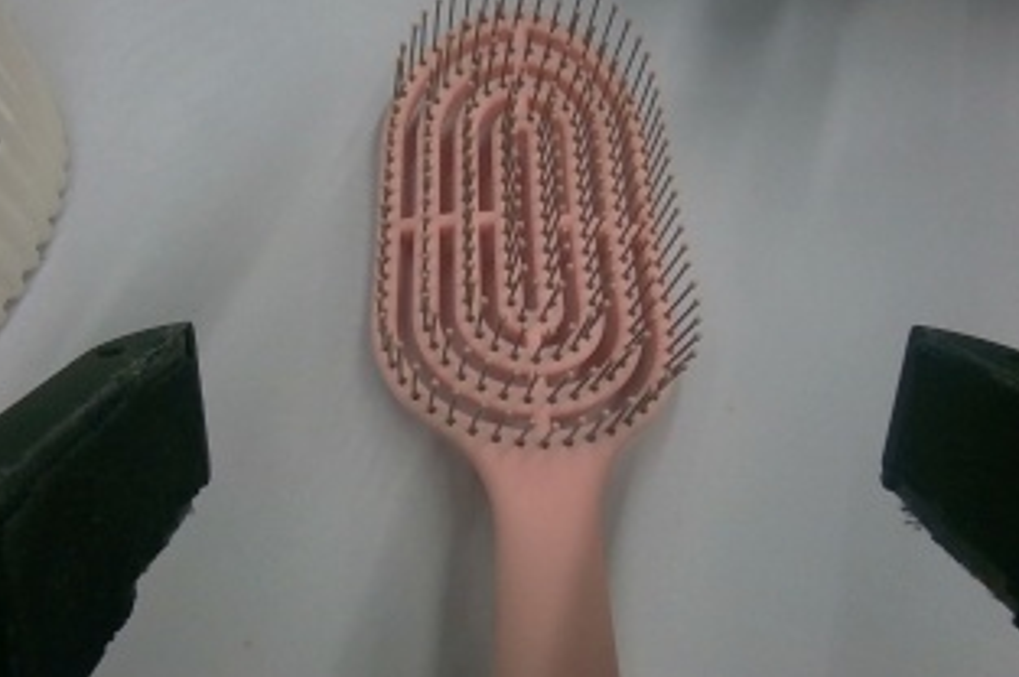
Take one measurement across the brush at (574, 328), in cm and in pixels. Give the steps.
True size ≈ 8.0 cm
Endpoints: (372, 328), (695, 328)
Size in the image = 695 - 372 = 323 px
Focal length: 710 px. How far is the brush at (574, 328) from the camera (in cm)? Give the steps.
Depth = focal length * true size / size in the image = 710 * 8.0 / 323 = 17.6 cm
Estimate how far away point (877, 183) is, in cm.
20.2
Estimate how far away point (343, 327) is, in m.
0.172
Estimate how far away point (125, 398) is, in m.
0.073
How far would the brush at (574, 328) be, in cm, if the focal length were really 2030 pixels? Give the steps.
Depth = focal length * true size / size in the image = 2030 * 8.0 / 323 = 50.3 cm
